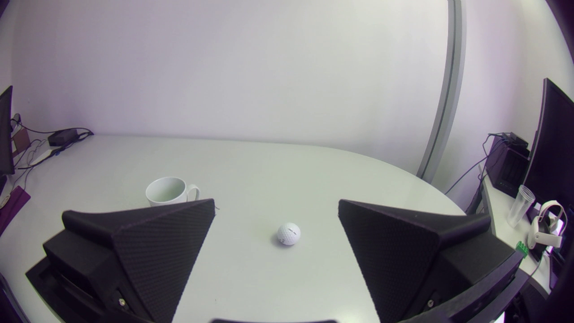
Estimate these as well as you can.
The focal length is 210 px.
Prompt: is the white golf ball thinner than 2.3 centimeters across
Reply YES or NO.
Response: NO

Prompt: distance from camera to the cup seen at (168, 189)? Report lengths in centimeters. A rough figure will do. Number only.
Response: 36

